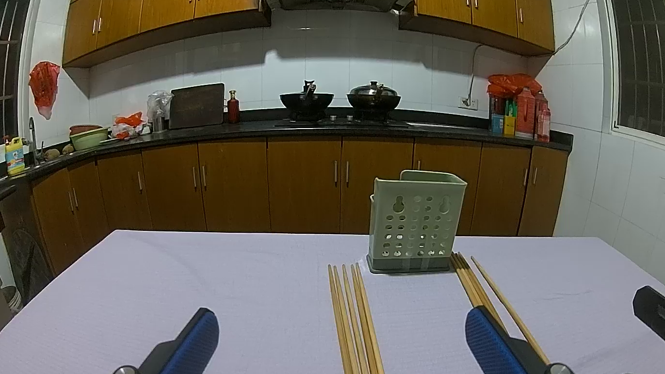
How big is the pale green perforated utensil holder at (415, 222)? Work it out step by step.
True span ≈ 16.5 cm
Edge pixels: (413, 272), (420, 170)
Span in pixels = √((420 − 413)² + (272 − 170)²) = 102 px
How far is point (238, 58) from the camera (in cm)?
178.9
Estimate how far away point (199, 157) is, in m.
1.470
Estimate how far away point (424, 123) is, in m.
2.063
